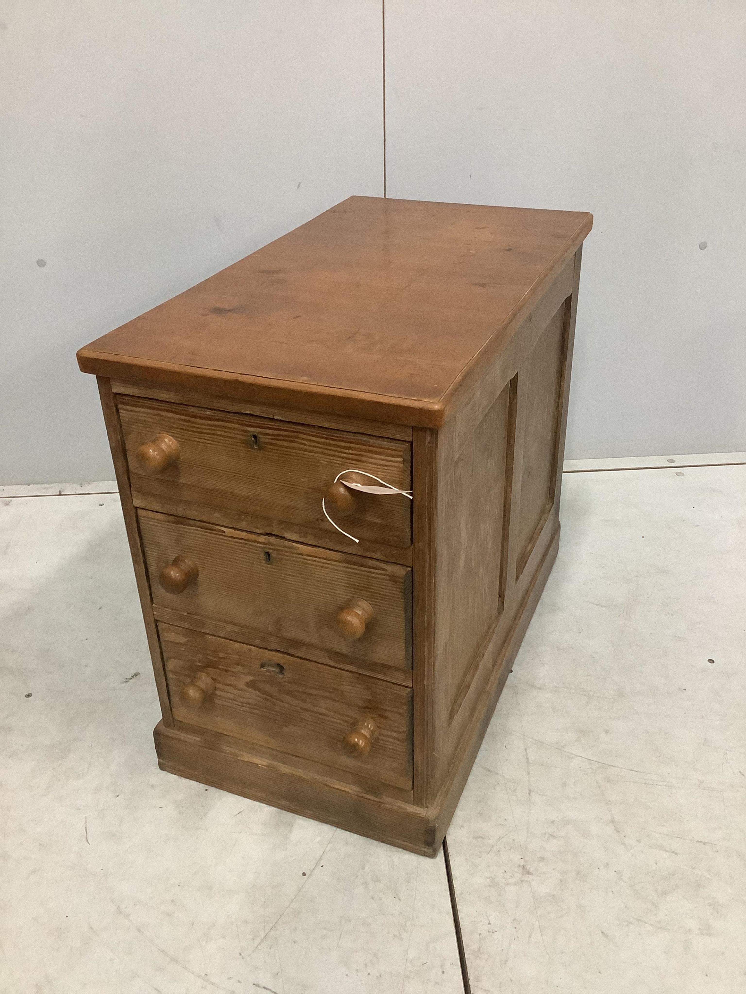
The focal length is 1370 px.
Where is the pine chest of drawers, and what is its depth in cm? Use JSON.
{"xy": [371, 550], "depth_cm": 182.2}
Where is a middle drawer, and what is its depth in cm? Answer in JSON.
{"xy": [282, 592], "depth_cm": 192.9}
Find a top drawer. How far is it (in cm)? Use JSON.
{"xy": [265, 472], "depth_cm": 182.7}
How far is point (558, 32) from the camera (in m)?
2.602
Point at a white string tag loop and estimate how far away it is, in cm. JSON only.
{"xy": [364, 490], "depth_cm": 174.7}
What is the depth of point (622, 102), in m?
2.675
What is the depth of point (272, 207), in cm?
276.6
